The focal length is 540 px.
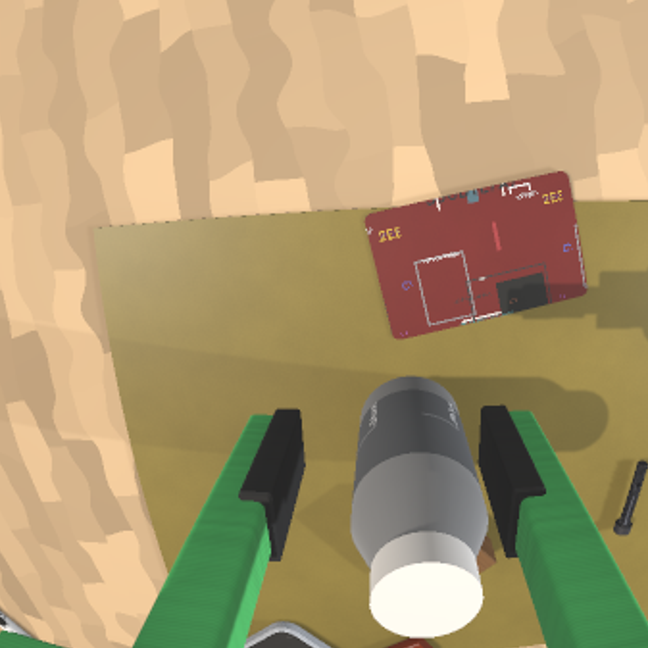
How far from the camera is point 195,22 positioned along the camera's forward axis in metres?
0.200

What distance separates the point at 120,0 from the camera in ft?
0.657

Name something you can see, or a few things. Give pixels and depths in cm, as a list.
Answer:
- bolt (631,500): 23.0 cm
- bottle (418,510): 14.5 cm
- card (477,254): 21.2 cm

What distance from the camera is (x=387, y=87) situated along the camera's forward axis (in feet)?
0.655

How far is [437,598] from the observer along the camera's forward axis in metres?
0.129

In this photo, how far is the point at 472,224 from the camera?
0.685 ft

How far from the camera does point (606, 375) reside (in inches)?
8.69

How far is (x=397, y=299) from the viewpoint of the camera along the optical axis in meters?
0.221

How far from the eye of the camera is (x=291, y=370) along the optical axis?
0.772 ft
